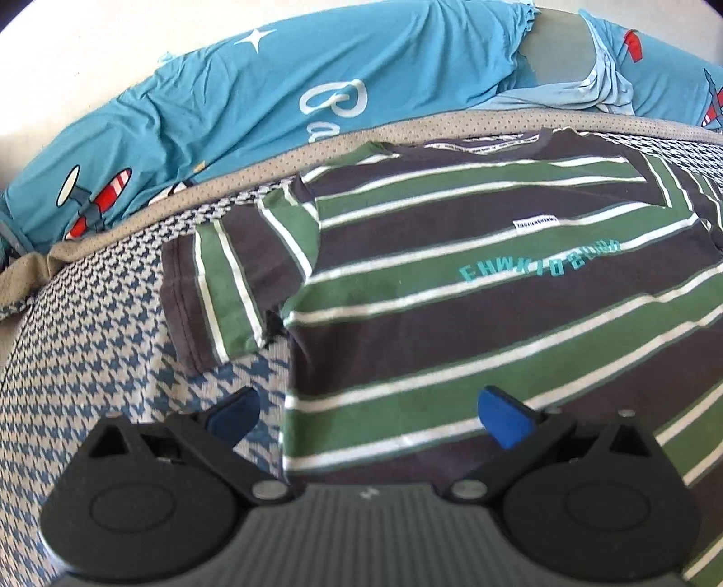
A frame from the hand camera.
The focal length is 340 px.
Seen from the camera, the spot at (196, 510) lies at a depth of 2 inches.
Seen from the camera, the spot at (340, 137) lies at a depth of 13 inches.
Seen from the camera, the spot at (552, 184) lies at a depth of 10 inches.
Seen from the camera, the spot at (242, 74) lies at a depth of 11 inches.
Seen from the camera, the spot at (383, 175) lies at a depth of 11 inches.
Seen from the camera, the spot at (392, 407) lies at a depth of 7 inches.
